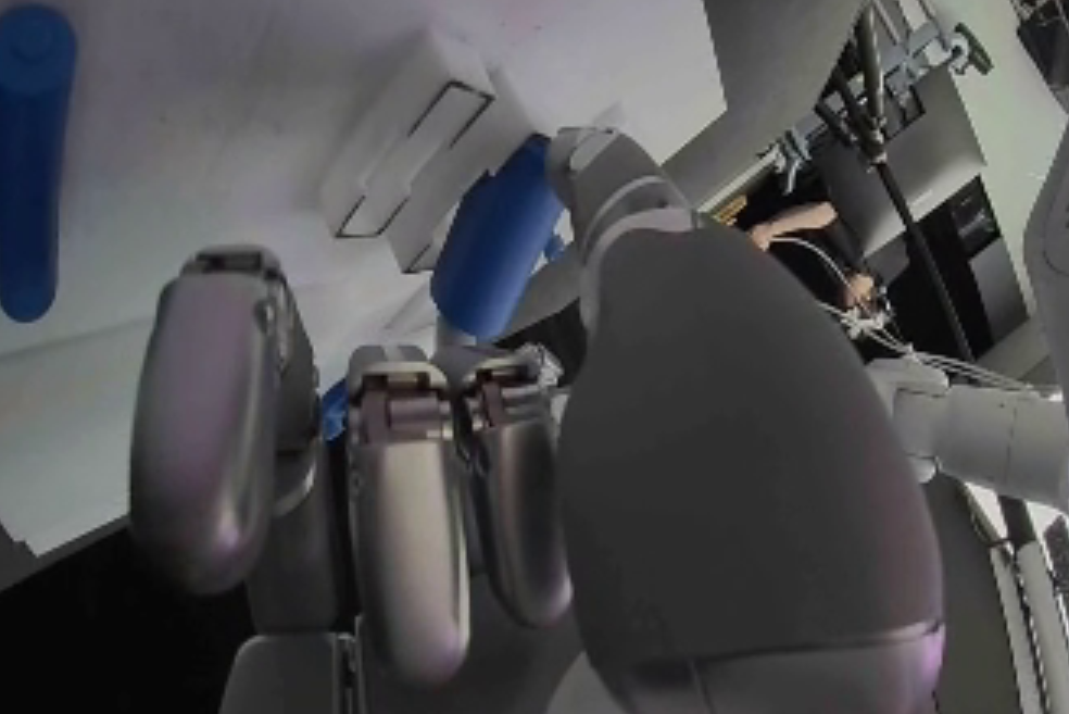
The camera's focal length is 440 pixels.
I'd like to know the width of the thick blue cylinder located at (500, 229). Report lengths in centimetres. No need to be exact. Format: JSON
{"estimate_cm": 3}
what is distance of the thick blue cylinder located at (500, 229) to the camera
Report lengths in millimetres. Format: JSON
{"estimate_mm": 135}
